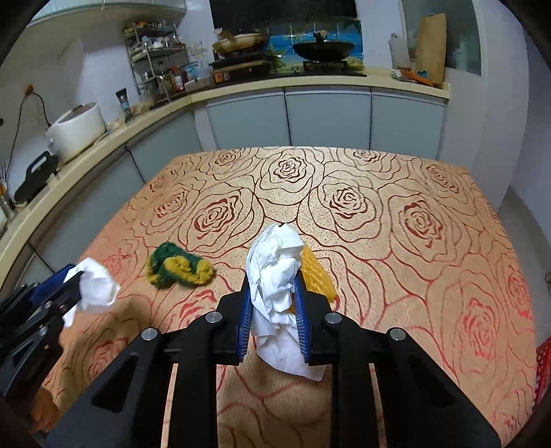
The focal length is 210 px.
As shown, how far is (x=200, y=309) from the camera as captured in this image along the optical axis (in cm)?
17.2

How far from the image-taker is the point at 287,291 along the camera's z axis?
0.10 m

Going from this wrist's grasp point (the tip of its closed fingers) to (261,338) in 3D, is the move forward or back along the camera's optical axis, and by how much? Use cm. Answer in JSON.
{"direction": "back", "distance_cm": 2.6}

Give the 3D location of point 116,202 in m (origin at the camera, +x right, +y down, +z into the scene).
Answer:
(-0.469, -0.071, 0.506)

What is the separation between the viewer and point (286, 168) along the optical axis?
1.089ft

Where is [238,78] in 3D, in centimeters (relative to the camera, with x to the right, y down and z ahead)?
(-18.3, -76.7, 89.6)

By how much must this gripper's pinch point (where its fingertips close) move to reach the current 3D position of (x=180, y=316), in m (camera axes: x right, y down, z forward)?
(-0.086, 0.046, 0.039)

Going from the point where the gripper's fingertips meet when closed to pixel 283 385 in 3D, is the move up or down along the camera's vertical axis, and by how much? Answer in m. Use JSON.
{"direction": "down", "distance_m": 0.074}

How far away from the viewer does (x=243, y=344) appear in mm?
70

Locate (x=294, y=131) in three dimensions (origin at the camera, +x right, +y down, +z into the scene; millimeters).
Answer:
(91, -413, 854)

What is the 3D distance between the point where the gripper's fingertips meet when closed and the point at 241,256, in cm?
8.9

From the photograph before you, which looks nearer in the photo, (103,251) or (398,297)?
(398,297)

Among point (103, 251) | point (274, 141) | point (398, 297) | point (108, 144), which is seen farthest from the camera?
point (274, 141)

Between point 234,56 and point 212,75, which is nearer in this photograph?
point 234,56

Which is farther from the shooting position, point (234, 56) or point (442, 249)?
point (234, 56)

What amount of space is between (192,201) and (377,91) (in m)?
0.82

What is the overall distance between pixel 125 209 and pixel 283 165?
11.87 inches

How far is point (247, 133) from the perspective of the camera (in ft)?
2.93

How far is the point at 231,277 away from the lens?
0.19 m

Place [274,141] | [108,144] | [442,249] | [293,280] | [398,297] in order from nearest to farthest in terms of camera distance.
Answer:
[293,280]
[398,297]
[442,249]
[108,144]
[274,141]

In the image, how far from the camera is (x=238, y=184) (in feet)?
1.03

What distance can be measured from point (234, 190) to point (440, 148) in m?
1.00

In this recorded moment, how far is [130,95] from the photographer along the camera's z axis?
0.79 metres

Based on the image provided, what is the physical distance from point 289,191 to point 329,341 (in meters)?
0.23

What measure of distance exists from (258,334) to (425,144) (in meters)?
1.05

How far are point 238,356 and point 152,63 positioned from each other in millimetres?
1276

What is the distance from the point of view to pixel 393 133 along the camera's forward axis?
0.76 meters
